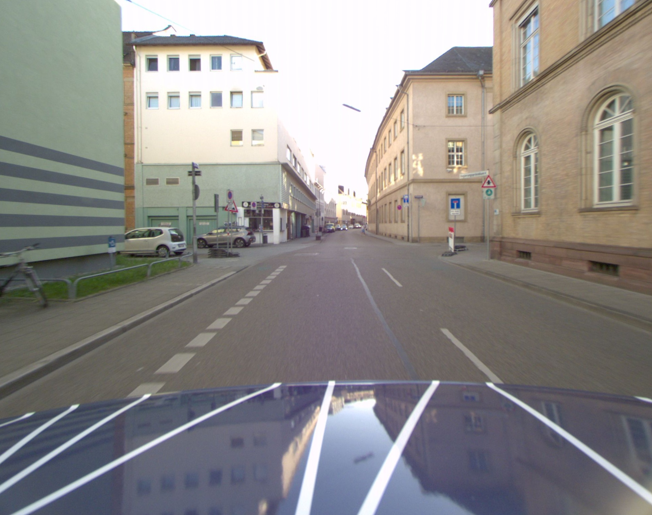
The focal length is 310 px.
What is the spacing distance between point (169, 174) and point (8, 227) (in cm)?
1858

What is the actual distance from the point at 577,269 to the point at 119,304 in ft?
35.7

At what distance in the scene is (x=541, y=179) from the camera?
357 inches

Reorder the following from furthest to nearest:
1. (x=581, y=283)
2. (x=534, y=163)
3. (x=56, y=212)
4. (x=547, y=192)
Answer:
(x=534, y=163) → (x=547, y=192) → (x=56, y=212) → (x=581, y=283)

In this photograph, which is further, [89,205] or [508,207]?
[508,207]

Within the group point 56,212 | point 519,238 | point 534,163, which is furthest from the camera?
point 519,238

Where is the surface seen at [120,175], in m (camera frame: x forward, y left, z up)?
(10.26, 6.90, 2.79)

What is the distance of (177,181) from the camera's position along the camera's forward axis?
23810mm

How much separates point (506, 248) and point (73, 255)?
1381cm

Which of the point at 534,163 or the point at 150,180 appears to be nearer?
the point at 534,163

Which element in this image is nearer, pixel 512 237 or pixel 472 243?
pixel 512 237

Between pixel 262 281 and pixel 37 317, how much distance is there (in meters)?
4.88

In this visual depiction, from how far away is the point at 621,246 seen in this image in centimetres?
663

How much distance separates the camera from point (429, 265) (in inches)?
469

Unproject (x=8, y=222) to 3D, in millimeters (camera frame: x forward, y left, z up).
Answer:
(6879, 7002, 800)

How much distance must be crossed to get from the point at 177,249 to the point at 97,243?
19.0 feet

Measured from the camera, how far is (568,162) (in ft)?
26.2

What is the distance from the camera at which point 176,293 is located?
776 centimetres

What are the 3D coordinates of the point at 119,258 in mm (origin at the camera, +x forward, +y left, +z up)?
(12073, 7964, 33)

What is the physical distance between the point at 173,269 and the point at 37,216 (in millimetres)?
3813

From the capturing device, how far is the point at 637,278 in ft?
20.6

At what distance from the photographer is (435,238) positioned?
23.9 meters

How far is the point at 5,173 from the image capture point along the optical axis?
6743mm
